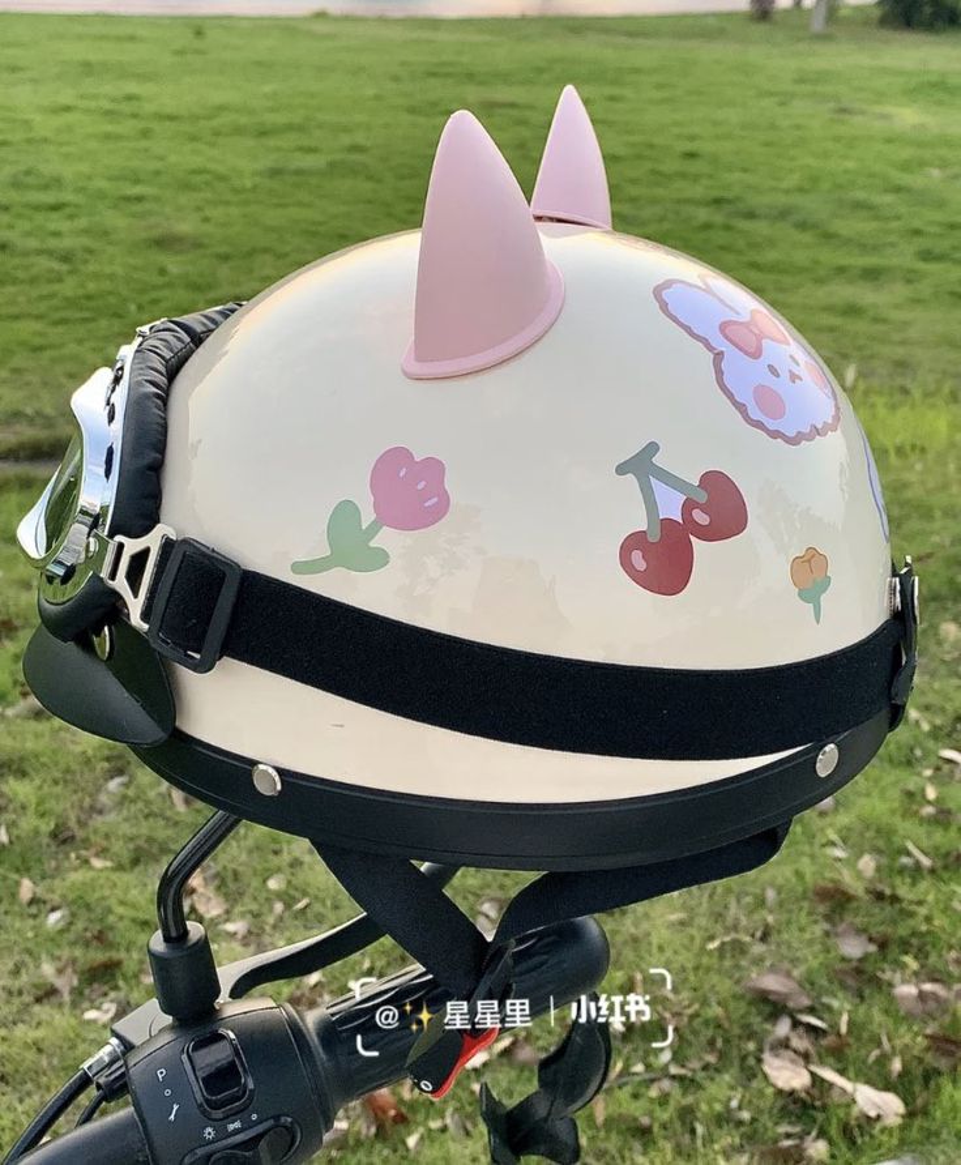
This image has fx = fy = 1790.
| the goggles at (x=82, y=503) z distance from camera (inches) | 23.3 |
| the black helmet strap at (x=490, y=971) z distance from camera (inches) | 23.0 |
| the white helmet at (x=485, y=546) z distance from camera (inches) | 21.4 |
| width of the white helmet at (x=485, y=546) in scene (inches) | 8.8 |
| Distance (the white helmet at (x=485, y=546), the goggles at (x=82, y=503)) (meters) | 0.142 |
